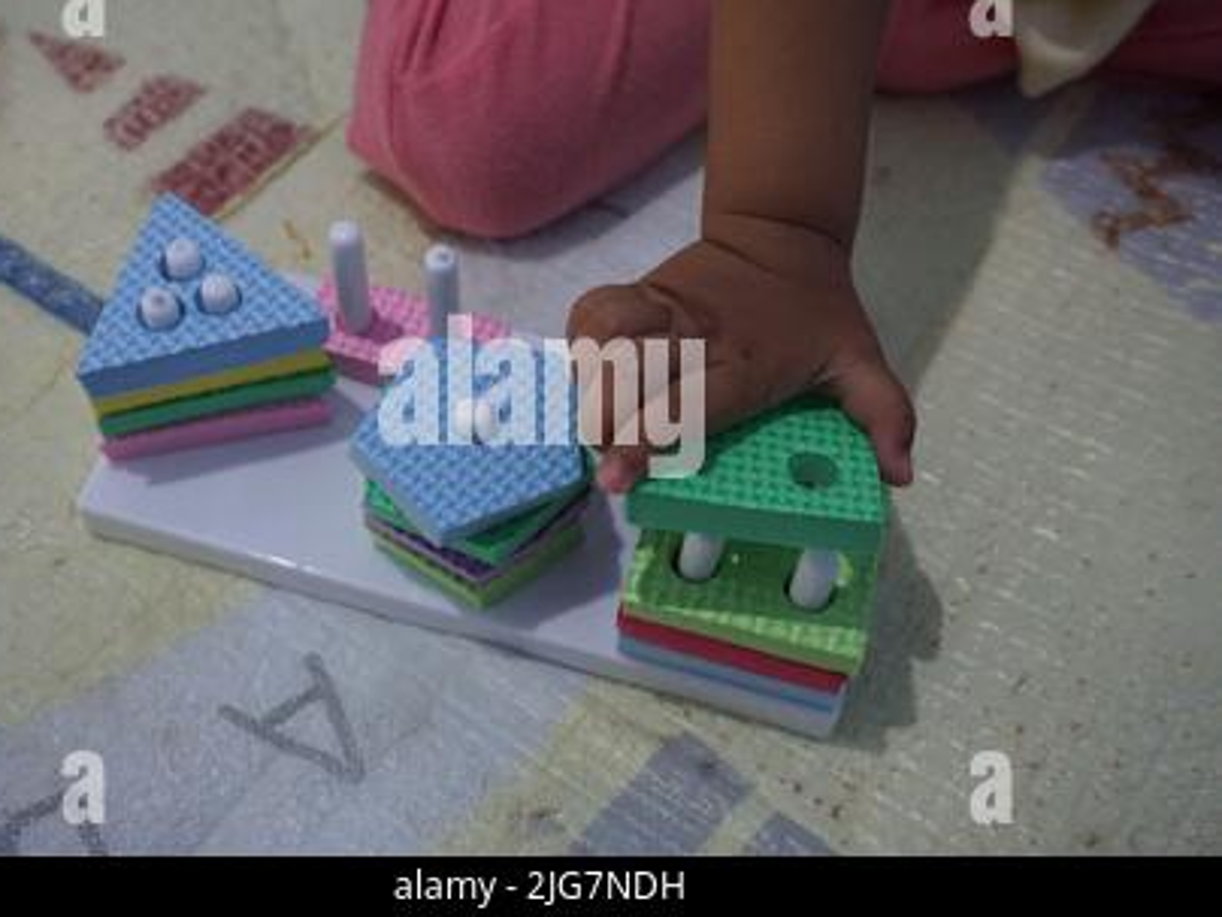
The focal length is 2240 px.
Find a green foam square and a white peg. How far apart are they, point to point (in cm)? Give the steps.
Green foam square: at (754, 600), depth ≈ 54.2 cm
White peg: at (349, 276), depth ≈ 58.9 cm
Difference across the image ≈ 13.1 cm
Depth difference = 58.9 − 54.2 = 4.7 cm
Straight-line distance = √(difference across the image² + depth difference²) = √(13.1² + 4.7²) = 13.9 cm
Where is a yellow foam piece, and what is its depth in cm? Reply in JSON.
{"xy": [216, 382], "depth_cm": 57.8}
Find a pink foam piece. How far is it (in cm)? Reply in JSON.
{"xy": [216, 431], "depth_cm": 59.4}
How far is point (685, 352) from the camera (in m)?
0.534
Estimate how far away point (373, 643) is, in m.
0.580
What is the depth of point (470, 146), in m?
0.645
